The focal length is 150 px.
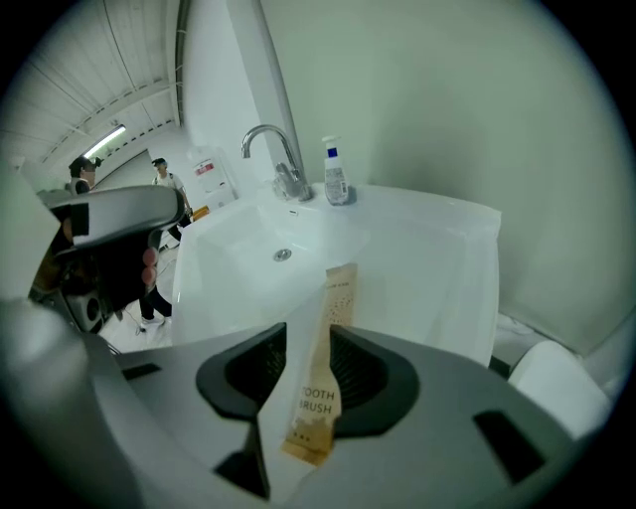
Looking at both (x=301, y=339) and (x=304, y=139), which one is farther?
(x=304, y=139)

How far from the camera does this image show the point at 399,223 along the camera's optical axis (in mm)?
276

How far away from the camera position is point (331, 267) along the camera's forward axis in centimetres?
40.8

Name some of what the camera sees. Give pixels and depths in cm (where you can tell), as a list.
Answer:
- small spray bottle [334,175]: 32.4 cm
- white sink counter [428,249]: 20.6 cm
- tan toothbrush packet [332,319]
- chrome faucet [289,183]: 40.8 cm

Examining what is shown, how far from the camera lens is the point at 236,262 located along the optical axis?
0.523 metres

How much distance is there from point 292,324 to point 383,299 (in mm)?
112

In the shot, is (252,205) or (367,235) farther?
(252,205)

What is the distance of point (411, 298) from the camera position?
156mm

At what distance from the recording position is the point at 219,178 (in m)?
1.224

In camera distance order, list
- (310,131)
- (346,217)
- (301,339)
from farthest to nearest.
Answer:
(310,131)
(346,217)
(301,339)

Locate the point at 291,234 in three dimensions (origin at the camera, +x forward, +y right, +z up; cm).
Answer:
(53.7, -8.8, 7.1)

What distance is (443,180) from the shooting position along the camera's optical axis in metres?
0.313

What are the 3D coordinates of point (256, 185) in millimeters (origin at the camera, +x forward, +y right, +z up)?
(865, -372, 431)

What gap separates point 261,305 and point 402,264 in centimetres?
32.6

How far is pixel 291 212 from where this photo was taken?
489mm

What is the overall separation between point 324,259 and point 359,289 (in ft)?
0.828

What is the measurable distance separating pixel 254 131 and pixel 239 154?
0.666 metres

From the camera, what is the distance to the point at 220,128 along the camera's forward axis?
81.8 cm
